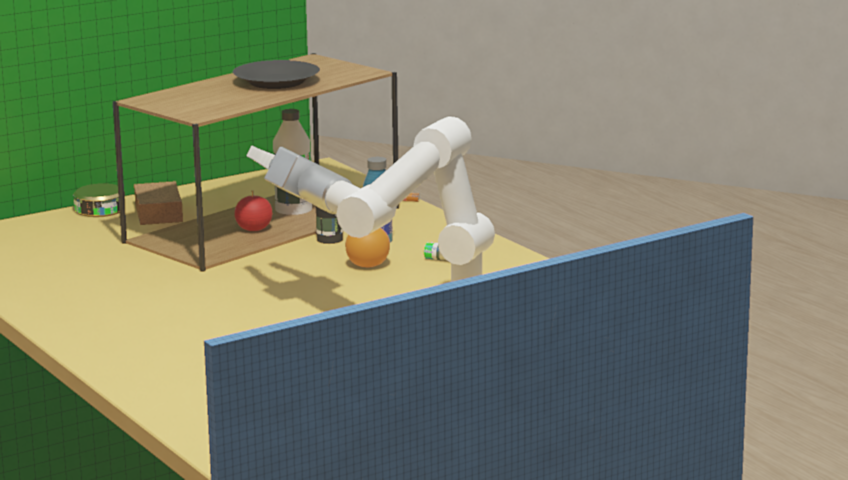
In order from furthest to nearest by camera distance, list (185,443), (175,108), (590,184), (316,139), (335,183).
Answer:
(590,184)
(316,139)
(175,108)
(335,183)
(185,443)

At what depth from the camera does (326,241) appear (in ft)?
10.660

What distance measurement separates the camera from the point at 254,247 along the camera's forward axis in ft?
10.576

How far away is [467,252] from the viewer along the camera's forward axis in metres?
2.870

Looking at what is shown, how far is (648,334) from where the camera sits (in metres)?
2.712

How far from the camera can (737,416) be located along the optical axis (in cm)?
284.8

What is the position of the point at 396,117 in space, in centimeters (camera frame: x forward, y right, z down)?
(336.6, -4.5, -20.2)

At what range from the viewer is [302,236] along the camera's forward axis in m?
3.277

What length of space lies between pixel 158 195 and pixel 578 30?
9.636 feet

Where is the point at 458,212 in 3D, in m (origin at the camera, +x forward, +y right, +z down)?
(2.871, 0.049, -0.039)

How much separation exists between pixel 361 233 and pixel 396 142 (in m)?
0.615

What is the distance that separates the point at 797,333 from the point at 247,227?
2046 mm

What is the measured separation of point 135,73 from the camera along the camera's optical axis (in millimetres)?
3546

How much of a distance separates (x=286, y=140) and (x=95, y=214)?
346 millimetres

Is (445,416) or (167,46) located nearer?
(445,416)

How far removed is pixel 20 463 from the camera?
3.627m

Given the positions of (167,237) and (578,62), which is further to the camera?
(578,62)
